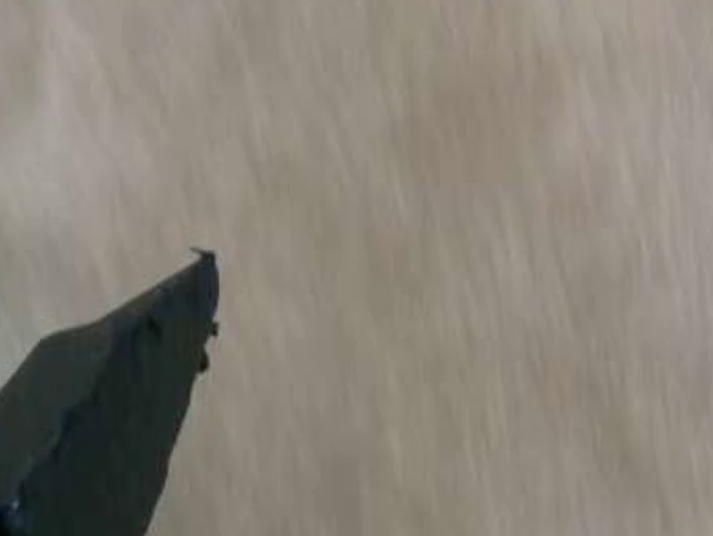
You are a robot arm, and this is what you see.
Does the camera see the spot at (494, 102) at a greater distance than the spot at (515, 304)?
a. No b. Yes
b. Yes

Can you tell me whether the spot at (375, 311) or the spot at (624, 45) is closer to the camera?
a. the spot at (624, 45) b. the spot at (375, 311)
b. the spot at (375, 311)

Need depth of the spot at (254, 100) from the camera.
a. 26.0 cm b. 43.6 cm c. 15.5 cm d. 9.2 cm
b. 43.6 cm

